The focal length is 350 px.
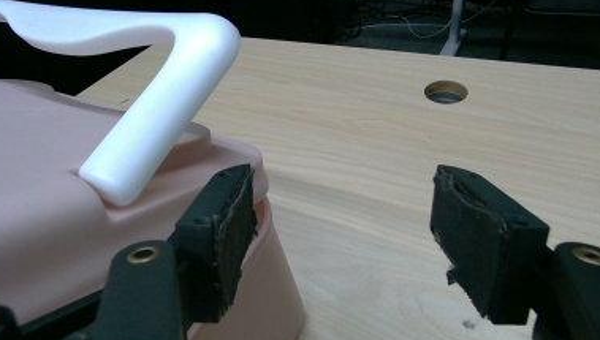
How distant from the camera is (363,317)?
0.807 feet

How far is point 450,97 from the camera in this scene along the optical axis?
412 millimetres

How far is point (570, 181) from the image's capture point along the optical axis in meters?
0.29

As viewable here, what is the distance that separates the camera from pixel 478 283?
0.247 ft

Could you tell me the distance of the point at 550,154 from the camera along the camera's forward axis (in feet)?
1.03

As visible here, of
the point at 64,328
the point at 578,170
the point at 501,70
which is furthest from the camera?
the point at 501,70

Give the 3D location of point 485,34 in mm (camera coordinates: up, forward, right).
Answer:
(657, 1610, 894)

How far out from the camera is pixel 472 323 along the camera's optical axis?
23.0 cm

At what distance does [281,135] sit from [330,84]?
0.11 meters

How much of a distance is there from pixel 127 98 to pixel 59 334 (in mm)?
541

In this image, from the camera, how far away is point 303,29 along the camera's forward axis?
170.0cm

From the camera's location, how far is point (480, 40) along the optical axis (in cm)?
158.3

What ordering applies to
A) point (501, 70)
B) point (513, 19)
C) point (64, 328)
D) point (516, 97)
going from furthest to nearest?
point (513, 19) > point (501, 70) > point (516, 97) > point (64, 328)

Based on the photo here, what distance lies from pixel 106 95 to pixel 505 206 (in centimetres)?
60.9

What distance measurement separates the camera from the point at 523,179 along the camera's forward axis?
30.0cm

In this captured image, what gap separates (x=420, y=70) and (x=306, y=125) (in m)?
0.17

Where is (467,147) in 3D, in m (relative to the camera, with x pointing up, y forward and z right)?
(0.022, 0.339, 0.169)

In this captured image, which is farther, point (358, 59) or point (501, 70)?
point (358, 59)

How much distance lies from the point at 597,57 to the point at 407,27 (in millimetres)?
838

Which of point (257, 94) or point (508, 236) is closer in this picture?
point (508, 236)

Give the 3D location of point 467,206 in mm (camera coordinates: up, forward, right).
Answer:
(-8, 78, 39)

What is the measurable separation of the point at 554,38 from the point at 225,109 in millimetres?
1684

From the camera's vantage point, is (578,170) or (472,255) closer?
(472,255)
